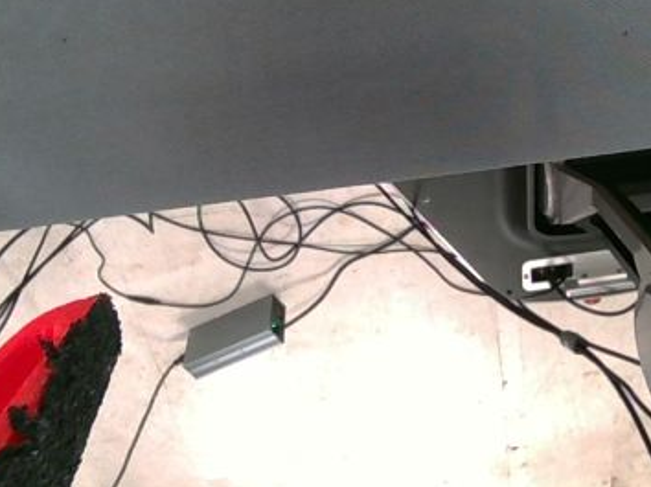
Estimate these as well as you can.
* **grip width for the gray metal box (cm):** 9.4
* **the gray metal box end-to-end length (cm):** 21.9
